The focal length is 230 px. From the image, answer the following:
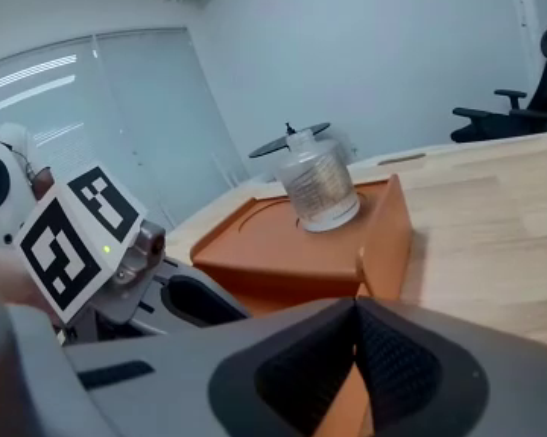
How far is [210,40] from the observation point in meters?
2.24

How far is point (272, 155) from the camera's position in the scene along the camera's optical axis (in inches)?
103.55

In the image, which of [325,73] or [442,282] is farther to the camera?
[325,73]

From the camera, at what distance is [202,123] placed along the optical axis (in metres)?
2.43

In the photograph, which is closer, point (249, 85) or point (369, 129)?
point (369, 129)

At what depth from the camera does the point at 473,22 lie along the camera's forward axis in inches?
33.34

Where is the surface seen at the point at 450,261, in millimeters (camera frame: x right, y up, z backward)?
(169, -50, -181)

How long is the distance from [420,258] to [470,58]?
1921 mm

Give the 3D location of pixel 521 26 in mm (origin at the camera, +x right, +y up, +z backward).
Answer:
(1379, 1152, -522)

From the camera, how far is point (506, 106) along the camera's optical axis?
3.308 ft

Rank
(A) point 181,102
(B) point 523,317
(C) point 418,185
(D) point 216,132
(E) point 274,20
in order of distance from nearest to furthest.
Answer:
(B) point 523,317, (C) point 418,185, (E) point 274,20, (A) point 181,102, (D) point 216,132

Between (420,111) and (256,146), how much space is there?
1801 millimetres

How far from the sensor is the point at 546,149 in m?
0.20

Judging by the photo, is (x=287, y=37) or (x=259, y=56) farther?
(x=259, y=56)

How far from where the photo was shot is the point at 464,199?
23.6 centimetres

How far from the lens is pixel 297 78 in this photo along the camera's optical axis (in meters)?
1.95

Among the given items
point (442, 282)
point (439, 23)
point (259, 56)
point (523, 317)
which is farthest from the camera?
point (259, 56)

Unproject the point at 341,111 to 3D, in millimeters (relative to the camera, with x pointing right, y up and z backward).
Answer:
(576, 983, -1892)

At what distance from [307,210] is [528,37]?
1734 mm

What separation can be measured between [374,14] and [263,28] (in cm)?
109.3

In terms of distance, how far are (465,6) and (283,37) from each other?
1.61m

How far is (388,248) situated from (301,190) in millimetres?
94

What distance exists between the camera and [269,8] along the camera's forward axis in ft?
5.62
